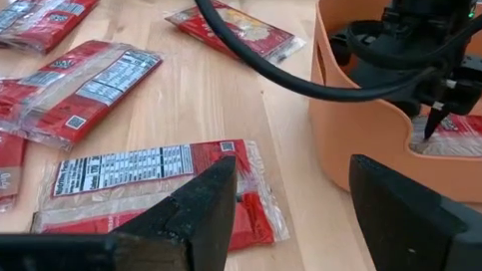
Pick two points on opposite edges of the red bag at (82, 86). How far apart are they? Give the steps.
True size ≈ 16.3 cm
Edges: (15, 133), (137, 49)
Size in the image = √((137 - 15)² + (133 - 49)²) = 148 px
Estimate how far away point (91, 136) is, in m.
0.302
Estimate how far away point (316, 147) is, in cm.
30.8
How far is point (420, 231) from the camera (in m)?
0.066
